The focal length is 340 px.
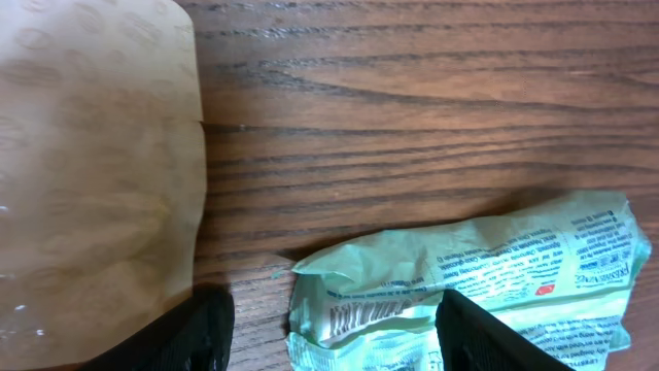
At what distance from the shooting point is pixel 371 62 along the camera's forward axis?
0.310 feet

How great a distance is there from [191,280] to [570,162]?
5.70 inches

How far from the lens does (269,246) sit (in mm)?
98

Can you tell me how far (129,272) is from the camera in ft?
0.270

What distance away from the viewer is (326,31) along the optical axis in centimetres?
8.8

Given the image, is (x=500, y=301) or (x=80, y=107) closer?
(x=80, y=107)

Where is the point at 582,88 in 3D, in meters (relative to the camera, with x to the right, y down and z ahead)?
(0.095, -0.037, 0.124)

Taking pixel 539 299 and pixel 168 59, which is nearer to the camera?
pixel 168 59

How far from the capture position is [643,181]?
0.151m

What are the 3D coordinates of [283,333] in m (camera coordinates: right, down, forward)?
(-0.015, 0.047, 0.107)

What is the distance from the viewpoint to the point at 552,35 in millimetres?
114

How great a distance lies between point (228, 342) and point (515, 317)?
0.297 feet

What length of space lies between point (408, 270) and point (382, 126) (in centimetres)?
4.3

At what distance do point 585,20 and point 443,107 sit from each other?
65 millimetres

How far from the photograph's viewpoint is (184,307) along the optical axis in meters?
0.078

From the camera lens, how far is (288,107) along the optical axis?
0.295 ft

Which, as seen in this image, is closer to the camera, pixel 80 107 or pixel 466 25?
pixel 80 107
